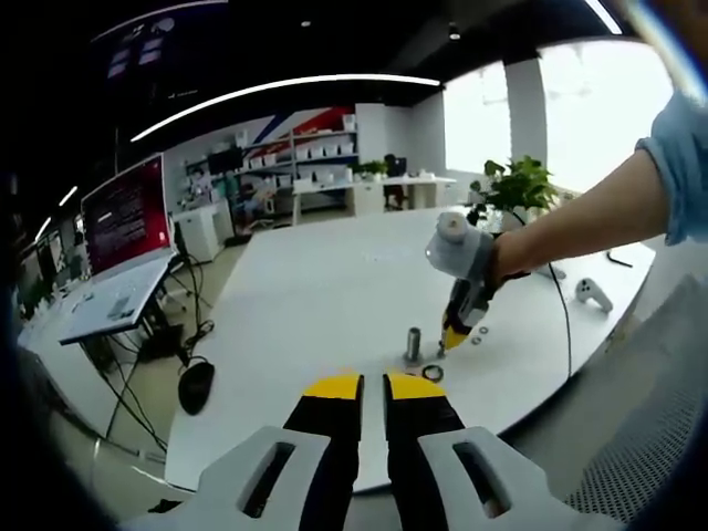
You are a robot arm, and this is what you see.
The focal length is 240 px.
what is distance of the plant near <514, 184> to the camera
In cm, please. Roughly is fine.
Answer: 81 cm.
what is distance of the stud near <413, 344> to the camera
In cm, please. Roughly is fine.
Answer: 34 cm.
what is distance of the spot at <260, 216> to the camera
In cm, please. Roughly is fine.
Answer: 437 cm.
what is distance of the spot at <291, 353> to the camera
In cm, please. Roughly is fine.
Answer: 39 cm.
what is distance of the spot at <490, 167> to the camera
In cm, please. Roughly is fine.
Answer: 87 cm.
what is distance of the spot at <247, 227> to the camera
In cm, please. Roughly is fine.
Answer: 417 cm.
